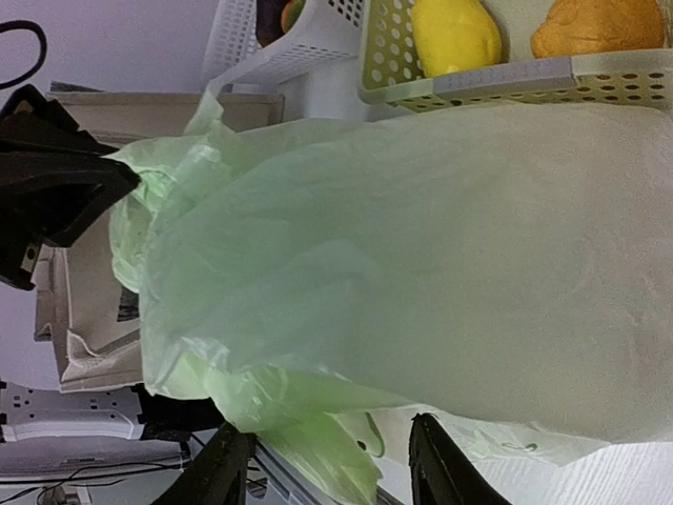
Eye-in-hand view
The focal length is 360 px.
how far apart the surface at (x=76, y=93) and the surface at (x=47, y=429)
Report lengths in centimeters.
39.8
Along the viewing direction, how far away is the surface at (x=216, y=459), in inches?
2.8
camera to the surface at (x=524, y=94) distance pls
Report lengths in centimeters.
16.0
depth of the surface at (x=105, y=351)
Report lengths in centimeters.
25.9
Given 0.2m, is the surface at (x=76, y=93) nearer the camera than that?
nope
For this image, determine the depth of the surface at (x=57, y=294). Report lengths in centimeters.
37.4
